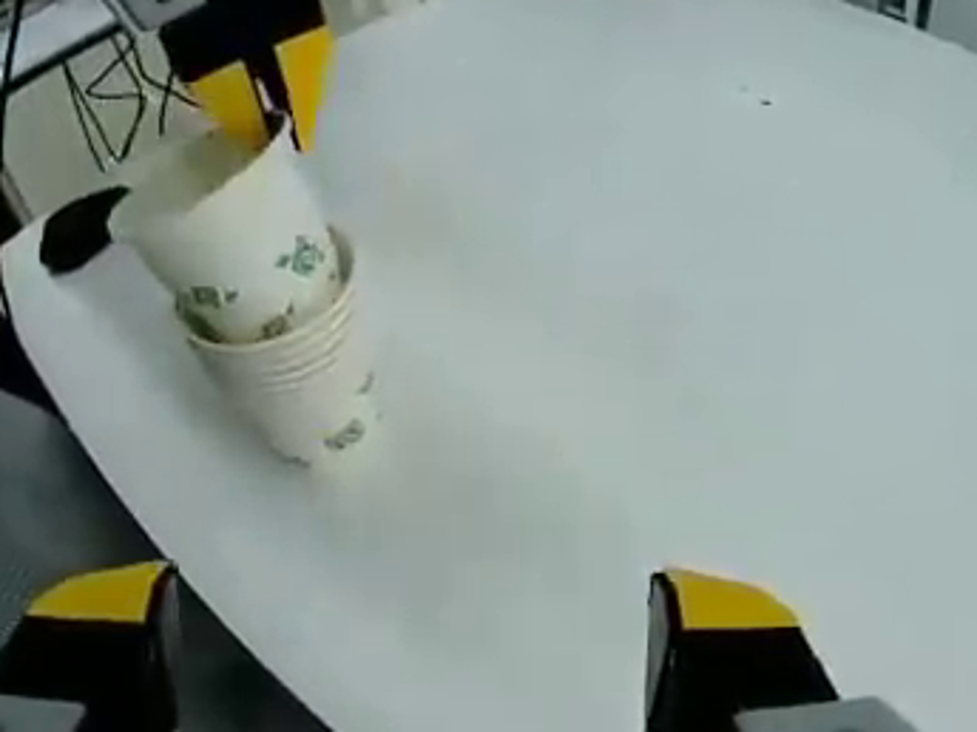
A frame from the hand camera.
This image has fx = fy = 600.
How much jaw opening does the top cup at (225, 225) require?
Roughly 65mm.

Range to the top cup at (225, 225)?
Roughly 189mm.

